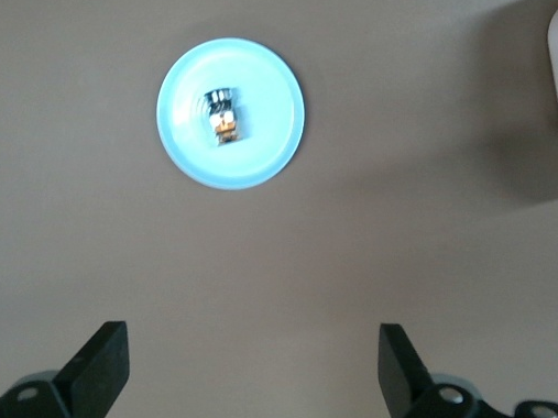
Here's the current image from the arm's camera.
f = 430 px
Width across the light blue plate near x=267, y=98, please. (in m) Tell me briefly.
From the image, the width of the light blue plate near x=267, y=98 is estimated at 0.185m.

